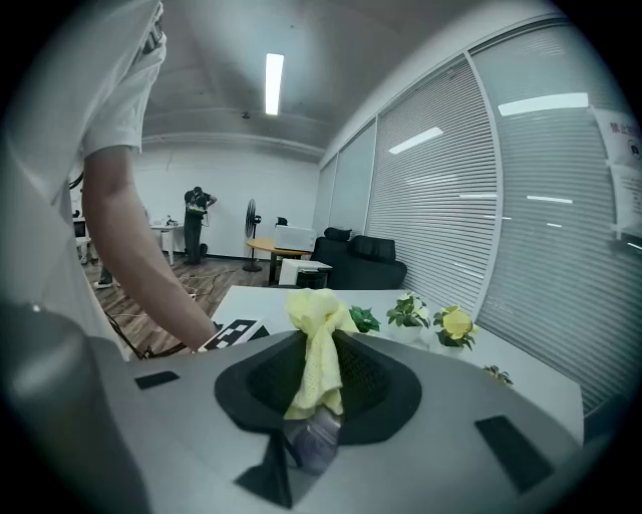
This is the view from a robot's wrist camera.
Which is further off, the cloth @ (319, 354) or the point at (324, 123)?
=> The point at (324, 123).
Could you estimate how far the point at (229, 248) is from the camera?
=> 324.6 cm.
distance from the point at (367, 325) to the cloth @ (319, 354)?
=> 29.2 cm.
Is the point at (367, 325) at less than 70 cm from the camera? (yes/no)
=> Yes.
